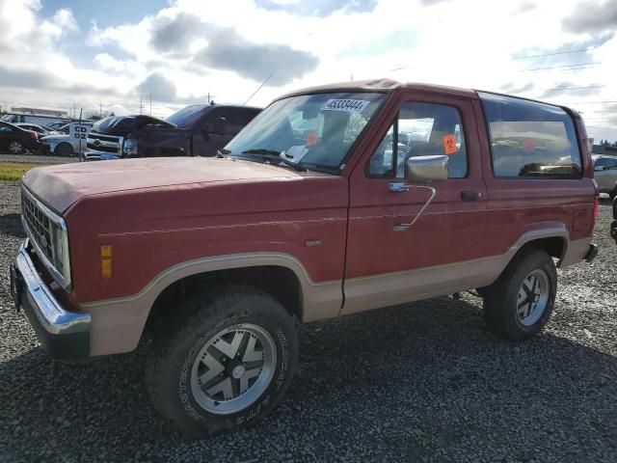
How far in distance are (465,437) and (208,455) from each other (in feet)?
4.99

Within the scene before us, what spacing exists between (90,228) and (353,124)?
1813mm

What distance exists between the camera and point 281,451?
8.95ft

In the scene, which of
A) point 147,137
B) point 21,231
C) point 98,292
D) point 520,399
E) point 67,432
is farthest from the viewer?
point 147,137

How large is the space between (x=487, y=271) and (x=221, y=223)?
7.88 feet

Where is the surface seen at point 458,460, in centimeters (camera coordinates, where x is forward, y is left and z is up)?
(275, -84, -129)

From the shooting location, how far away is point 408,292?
3535mm

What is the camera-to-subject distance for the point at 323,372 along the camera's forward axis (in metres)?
3.63

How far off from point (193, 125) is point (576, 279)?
6.79 meters

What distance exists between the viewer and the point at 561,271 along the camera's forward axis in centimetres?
689

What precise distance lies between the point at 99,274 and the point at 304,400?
1.62 m

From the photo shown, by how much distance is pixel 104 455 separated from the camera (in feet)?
8.54

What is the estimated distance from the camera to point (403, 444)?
9.38 ft

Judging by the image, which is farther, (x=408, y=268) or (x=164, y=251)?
(x=408, y=268)

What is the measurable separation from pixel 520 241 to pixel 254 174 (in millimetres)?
2411

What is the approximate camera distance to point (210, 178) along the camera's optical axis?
2.77 metres

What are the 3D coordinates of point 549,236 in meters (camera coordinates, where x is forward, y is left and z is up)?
(4.31, -2.13, -0.05)

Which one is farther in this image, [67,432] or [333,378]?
[333,378]

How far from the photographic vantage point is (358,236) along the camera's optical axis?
310 cm

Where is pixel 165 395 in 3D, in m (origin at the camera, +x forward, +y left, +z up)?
(2.62, 0.77, -0.88)

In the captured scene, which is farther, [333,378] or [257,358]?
[333,378]

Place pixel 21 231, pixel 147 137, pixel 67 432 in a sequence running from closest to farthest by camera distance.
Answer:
pixel 67 432 → pixel 21 231 → pixel 147 137

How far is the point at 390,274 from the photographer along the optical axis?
3.37 m
